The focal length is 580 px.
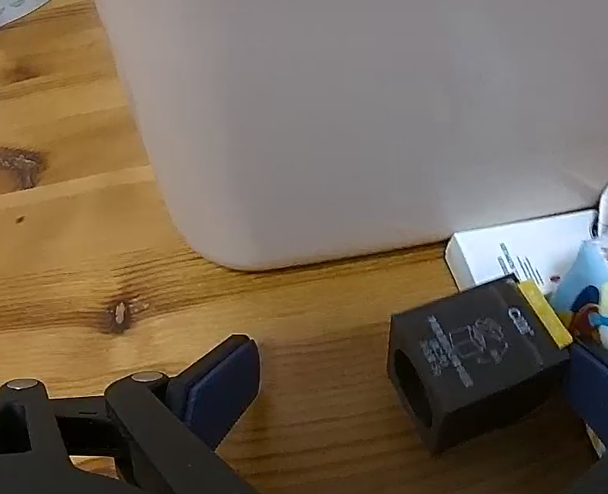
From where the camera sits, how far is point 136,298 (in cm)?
20.0

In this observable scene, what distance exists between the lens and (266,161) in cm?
15.1

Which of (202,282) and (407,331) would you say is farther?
(202,282)

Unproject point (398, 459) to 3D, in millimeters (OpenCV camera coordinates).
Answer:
(26, 62, 157)

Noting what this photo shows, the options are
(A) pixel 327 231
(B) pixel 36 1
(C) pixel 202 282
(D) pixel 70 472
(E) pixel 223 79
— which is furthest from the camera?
(B) pixel 36 1

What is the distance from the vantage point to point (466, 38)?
0.407 feet

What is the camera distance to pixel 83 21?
0.344 meters

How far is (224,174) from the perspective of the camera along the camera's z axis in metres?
0.155

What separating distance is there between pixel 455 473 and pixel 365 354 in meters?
0.048

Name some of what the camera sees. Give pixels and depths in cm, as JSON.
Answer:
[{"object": "black box", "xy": [475, 366], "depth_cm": 14.1}]

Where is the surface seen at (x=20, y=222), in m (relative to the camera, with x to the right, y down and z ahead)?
(-0.125, -0.009, 0.229)

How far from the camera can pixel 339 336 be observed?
186mm

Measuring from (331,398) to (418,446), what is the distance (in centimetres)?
3.0

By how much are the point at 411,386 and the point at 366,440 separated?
2.3cm

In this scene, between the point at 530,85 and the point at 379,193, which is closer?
the point at 530,85

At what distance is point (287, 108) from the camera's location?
13.6cm

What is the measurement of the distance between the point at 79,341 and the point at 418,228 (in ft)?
0.406

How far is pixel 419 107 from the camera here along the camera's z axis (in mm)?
141
